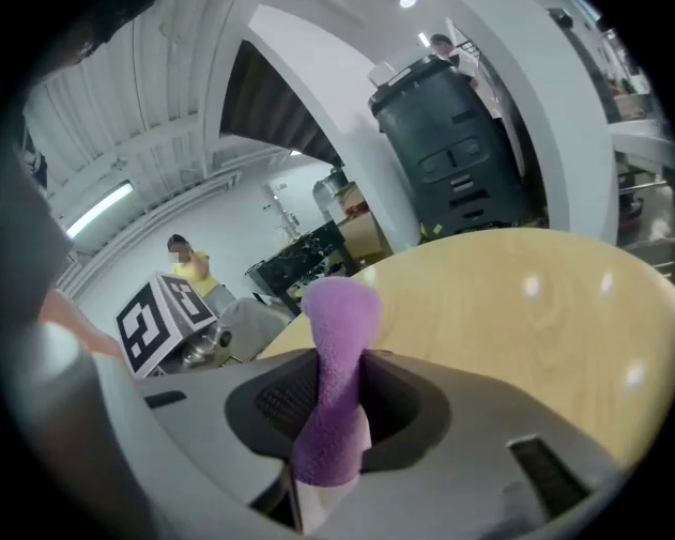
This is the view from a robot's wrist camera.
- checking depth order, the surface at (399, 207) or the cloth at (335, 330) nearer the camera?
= cloth at (335, 330)
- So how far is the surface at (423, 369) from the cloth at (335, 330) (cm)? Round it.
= 5
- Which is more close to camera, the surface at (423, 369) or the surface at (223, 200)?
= surface at (423, 369)
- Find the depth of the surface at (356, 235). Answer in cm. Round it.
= 104
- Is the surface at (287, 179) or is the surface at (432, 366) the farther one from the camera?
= surface at (287, 179)
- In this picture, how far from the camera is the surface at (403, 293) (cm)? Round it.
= 23
